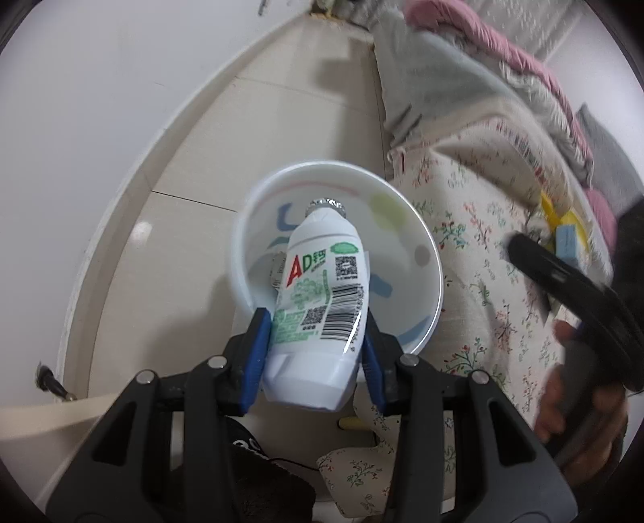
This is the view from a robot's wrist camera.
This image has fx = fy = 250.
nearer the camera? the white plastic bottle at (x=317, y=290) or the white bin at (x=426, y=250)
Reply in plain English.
The closer one is the white plastic bottle.

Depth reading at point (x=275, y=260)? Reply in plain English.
Roughly 348 mm.

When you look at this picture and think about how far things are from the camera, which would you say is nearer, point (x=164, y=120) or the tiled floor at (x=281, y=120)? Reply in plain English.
Point (x=164, y=120) is in front.

